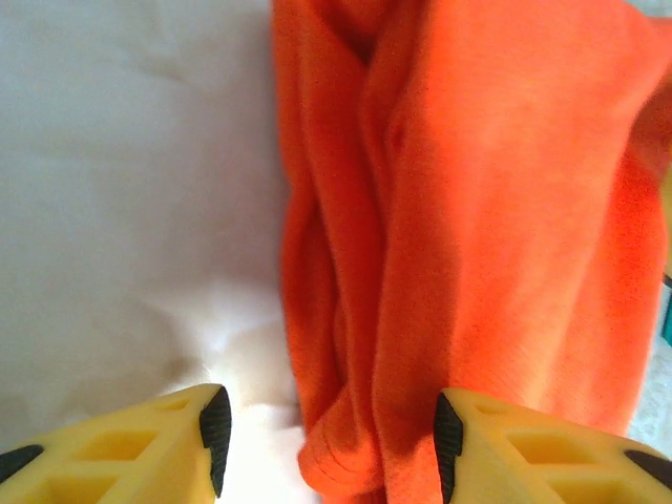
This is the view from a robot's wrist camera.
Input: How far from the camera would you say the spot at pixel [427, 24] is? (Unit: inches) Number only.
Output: 4
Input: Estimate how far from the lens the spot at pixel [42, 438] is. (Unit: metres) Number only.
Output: 0.07
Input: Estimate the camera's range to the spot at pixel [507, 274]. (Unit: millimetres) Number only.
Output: 108
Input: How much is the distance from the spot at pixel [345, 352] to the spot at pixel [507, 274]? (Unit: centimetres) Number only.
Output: 5
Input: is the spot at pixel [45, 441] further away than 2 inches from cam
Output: yes
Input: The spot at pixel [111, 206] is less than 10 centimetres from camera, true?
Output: yes
